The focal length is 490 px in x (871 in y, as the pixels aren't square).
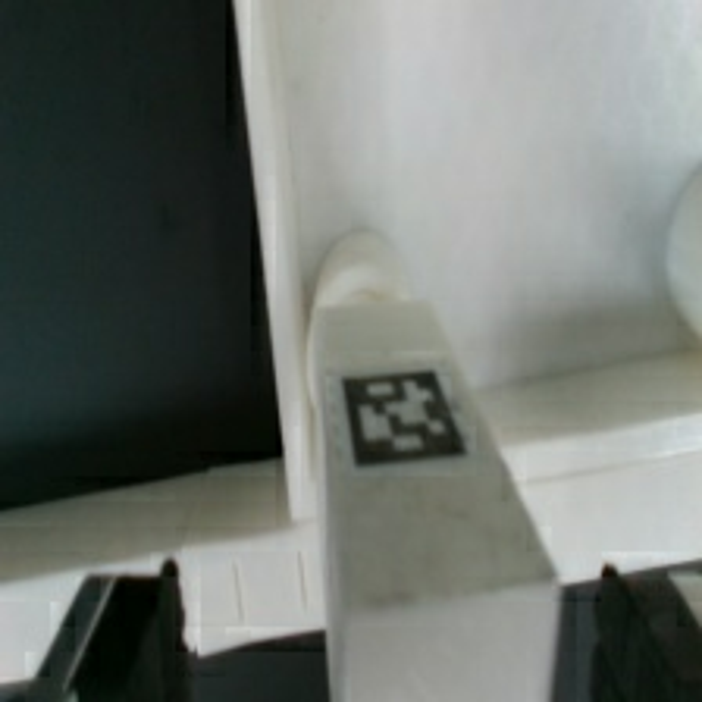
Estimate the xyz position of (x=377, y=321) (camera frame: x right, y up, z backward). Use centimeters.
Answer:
(0.5, 0.3, -11.6)

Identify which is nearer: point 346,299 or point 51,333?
point 346,299

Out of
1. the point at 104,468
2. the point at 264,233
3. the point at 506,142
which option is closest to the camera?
the point at 264,233

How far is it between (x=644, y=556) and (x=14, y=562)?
196 mm

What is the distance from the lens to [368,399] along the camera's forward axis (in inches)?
3.79

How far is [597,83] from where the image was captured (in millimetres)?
150

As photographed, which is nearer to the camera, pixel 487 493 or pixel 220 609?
pixel 487 493

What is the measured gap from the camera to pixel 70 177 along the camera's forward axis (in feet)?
0.515

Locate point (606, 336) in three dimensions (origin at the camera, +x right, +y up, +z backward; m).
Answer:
(0.083, 0.002, -0.164)

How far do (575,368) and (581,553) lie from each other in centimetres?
3.5

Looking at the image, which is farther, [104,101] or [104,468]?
[104,468]

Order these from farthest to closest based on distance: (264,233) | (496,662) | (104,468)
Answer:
(104,468)
(264,233)
(496,662)

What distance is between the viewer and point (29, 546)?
16.3 cm

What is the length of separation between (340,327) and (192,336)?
0.241ft

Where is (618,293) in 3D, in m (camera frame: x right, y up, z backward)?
(0.085, 0.010, -0.162)

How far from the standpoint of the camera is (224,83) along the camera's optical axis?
15.2 cm

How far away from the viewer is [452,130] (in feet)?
0.502

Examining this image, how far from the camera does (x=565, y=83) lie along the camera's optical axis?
0.493 ft

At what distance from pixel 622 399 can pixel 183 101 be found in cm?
14.4

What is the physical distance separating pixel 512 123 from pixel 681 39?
51 mm

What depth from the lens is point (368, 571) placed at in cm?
7.0

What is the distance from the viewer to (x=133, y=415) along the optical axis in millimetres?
172

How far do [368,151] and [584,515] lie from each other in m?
0.089
